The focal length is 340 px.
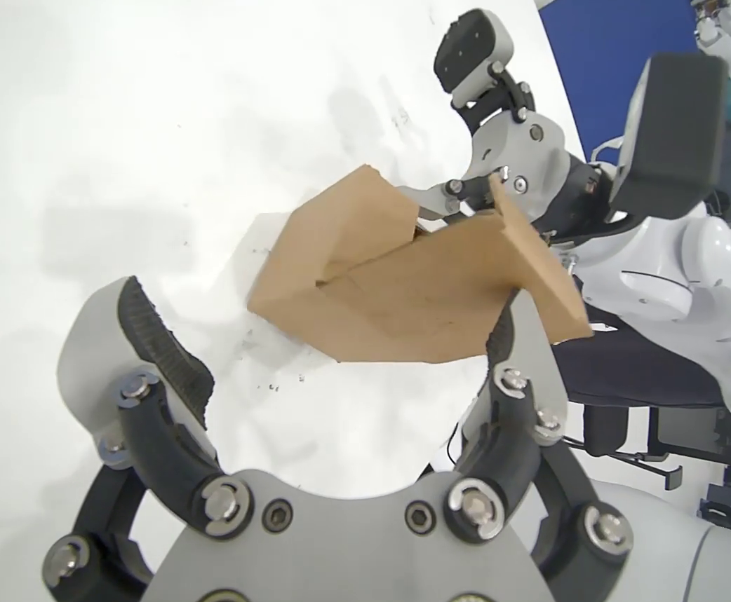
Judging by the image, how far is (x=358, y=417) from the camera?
269 mm

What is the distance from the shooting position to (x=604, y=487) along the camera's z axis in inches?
13.12

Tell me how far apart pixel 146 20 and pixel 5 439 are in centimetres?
23.9

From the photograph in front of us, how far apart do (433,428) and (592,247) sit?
203 mm

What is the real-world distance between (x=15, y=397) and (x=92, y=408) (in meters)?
0.13

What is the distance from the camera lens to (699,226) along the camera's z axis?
0.23 meters

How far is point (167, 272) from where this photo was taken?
18.5cm

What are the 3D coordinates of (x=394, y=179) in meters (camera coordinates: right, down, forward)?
(0.026, -0.109, 0.297)

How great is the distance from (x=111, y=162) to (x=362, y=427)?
9.64 inches

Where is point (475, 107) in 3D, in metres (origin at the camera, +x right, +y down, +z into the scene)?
(0.080, -0.140, 0.236)

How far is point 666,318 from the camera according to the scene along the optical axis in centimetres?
27.3

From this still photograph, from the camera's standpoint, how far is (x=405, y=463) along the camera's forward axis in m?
0.30

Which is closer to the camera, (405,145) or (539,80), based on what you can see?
(405,145)

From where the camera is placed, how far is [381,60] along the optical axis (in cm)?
28.9

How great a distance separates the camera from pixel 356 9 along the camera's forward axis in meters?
0.27

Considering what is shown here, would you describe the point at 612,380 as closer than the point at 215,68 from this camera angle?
No

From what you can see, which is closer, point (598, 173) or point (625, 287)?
point (598, 173)

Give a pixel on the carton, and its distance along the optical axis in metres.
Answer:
(386, 284), 0.143 metres
